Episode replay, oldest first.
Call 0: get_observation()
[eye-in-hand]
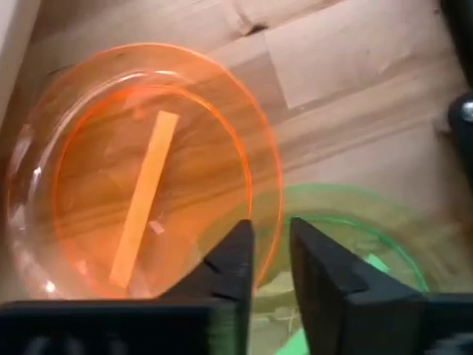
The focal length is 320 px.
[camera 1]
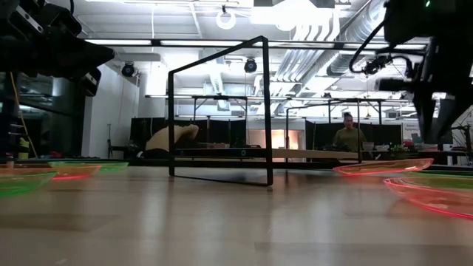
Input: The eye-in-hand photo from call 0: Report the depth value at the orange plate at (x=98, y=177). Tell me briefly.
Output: Approximately 19.1 cm.
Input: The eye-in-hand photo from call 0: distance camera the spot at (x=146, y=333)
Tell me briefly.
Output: It's about 3.6 cm away.
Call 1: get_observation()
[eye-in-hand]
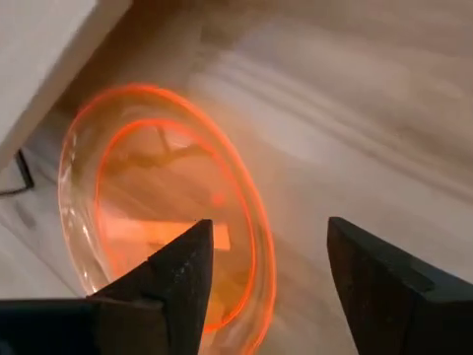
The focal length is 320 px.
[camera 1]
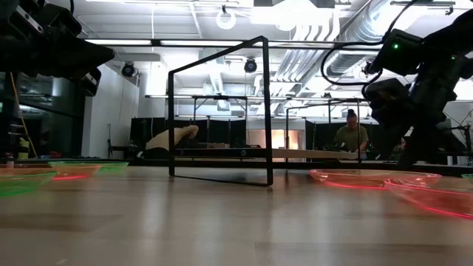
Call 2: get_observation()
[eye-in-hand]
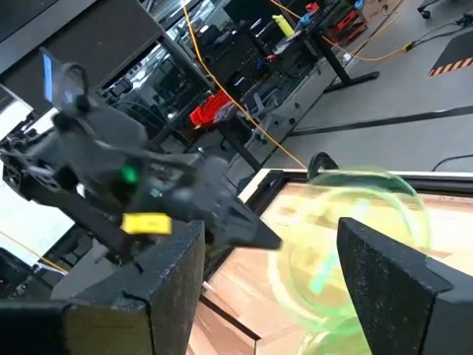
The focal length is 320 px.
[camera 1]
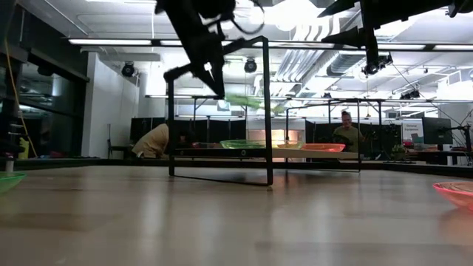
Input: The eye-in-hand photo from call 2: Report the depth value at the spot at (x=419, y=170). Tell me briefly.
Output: About 183.5 cm from the camera.
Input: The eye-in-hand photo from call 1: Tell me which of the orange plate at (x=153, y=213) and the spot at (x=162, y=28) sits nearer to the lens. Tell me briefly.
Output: That would be the spot at (x=162, y=28).
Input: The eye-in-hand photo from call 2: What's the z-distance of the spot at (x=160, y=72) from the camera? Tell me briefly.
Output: That's 341.1 cm.
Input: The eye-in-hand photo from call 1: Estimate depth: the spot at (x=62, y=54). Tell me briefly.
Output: About 13.4 cm from the camera.
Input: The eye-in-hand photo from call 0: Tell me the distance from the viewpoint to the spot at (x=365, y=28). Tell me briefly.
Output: I'd say 16.9 cm.
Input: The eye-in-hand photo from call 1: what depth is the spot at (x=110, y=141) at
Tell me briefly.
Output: I'd say 19.4 cm.
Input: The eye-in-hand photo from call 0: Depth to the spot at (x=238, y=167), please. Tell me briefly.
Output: Looks like 18.0 cm.
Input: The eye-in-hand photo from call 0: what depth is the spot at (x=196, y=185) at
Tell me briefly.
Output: The camera is 18.4 cm from the spot at (x=196, y=185).
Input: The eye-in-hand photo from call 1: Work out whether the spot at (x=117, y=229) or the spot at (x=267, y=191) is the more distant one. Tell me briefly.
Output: The spot at (x=117, y=229) is the more distant one.
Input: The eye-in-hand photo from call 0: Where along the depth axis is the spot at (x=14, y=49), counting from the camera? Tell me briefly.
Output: It's roughly 15.4 cm from the lens.
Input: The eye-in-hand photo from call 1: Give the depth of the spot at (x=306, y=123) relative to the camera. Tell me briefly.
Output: Roughly 12.6 cm from the viewpoint.
